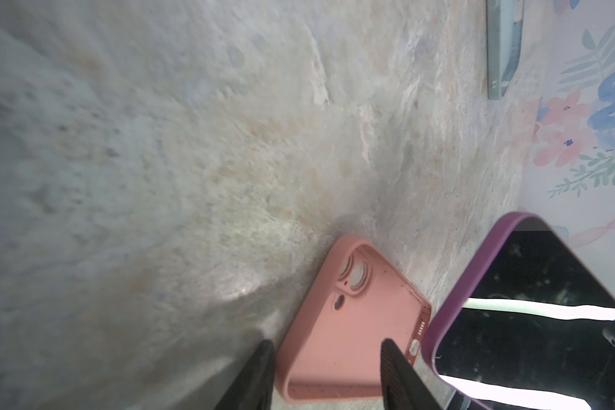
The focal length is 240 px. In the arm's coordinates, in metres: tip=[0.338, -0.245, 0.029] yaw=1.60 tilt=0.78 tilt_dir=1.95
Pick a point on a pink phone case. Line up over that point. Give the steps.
Pink phone case: at (330, 350)
Spot straight below the gripper: (309, 339)
Offset right in the picture ≈ 0.019 m
Offset up in the picture ≈ -0.022 m
Picture right, in the arm's axes = (cos(yaw), sin(yaw)) = (cos(1.60), sin(1.60)) = (-0.029, 1.000)
Picture up, in the arm's axes = (-sin(yaw), cos(yaw)) = (-1.000, -0.029)
Move = offset right · picture right + offset up · picture up = 0.019 · (-0.029, 1.000) + (-0.022) · (-1.000, -0.029) = (0.021, 0.020) m
New position = tip + move = (0.338, -0.245) + (0.021, 0.020) = (0.359, -0.225) m
Length of the move = √(0.021² + 0.020²) = 0.029 m
Lined up to begin with (within 0.02 m)? 0.029 ≥ 0.02, so no
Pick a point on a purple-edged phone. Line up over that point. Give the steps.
Purple-edged phone: at (533, 341)
Spot straight below the gripper: (309, 339)
Offset right in the picture ≈ 0.066 m
Offset up in the picture ≈ 0.001 m
Picture right, in the arm's axes = (cos(yaw), sin(yaw)) = (cos(1.60), sin(1.60)) = (-0.029, 1.000)
Picture up, in the arm's axes = (-sin(yaw), cos(yaw)) = (-1.000, -0.029)
Move = offset right · picture right + offset up · picture up = 0.066 · (-0.029, 1.000) + 0.001 · (-1.000, -0.029) = (-0.003, 0.066) m
New position = tip + move = (0.338, -0.245) + (-0.003, 0.066) = (0.335, -0.179) m
Length of the move = √((-0.003)² + 0.066²) = 0.066 m
Lined up to begin with (within 0.02 m)? 0.066 ≥ 0.02, so no
